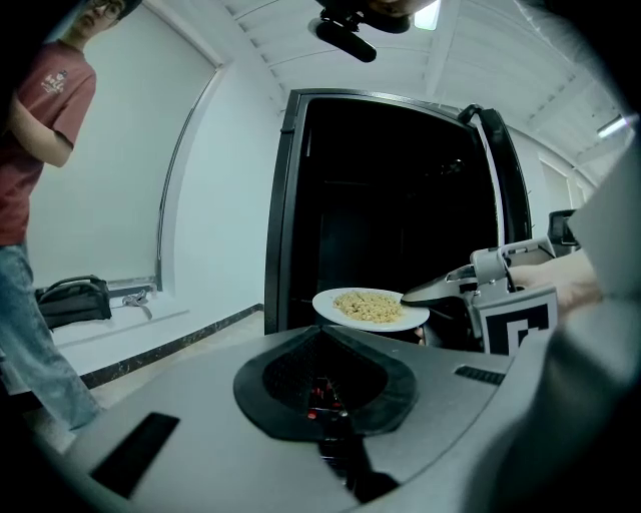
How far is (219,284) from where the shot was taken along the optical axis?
1.150 meters

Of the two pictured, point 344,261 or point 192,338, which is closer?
point 344,261

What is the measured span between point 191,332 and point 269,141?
2.116 metres

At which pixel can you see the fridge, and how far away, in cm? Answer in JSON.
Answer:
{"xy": [392, 200], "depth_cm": 47.8}

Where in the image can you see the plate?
(369, 308)

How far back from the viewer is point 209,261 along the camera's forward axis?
103.9 centimetres

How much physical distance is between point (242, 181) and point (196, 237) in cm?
69.5

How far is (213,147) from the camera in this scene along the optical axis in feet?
2.953

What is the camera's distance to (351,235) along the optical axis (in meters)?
0.490

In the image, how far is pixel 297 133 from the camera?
0.611 feet

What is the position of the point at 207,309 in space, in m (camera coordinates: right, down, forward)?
(-0.921, 0.450, 1.032)

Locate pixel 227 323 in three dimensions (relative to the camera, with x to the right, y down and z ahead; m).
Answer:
(-0.893, 0.666, 1.255)

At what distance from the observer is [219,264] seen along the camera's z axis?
1.140 metres

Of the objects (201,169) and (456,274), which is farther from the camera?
(201,169)

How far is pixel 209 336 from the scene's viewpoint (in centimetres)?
104.7

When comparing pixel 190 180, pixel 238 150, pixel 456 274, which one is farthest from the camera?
pixel 238 150

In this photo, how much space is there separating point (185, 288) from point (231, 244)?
541 millimetres

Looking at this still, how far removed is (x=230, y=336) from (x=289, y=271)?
1.412 m

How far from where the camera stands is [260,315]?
1.641m
